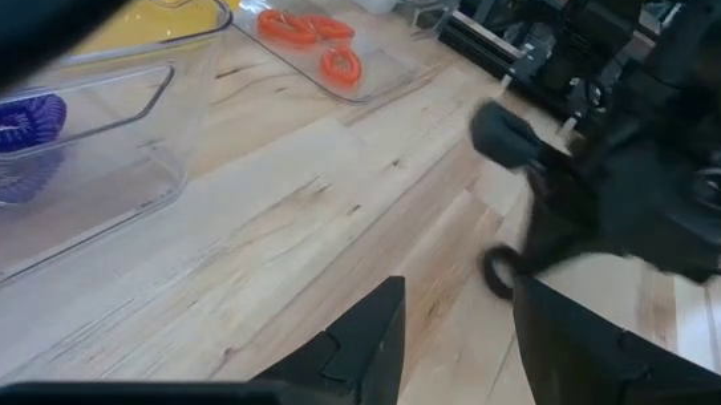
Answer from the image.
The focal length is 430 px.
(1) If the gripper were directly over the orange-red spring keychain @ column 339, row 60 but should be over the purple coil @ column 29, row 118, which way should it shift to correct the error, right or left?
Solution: Left.
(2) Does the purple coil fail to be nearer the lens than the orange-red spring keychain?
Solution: No.
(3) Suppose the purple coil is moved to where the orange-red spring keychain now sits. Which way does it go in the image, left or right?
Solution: Right.
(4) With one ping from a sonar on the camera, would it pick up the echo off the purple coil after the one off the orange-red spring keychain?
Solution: No.
